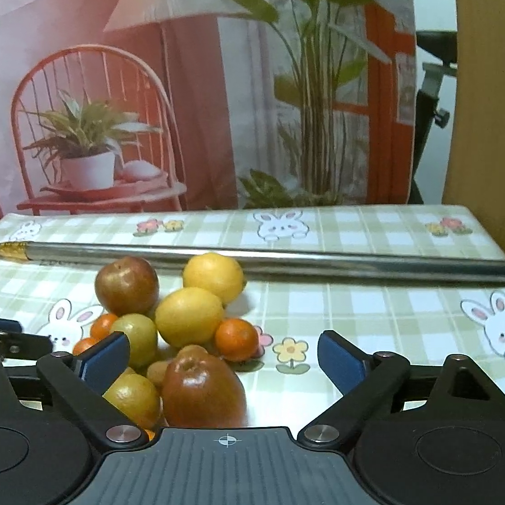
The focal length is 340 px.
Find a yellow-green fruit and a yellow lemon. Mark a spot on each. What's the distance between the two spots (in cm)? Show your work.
Yellow-green fruit: pixel (137, 326), depth ≈ 27.8 cm
Yellow lemon: pixel (217, 273), depth ≈ 32.0 cm
Offset in the image plane ≈ 8.0 cm
Depth offset = 32.0 - 27.8 = 4.2 cm
Straight-line distance = sqrt(offset in the image plane^2 + depth offset^2) = sqrt(8.0^2 + 4.2^2) = 9.0 cm
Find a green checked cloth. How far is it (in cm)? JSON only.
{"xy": [425, 324], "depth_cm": 28.5}
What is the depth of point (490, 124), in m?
0.364
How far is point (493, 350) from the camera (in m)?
0.238
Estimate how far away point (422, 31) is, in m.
0.619
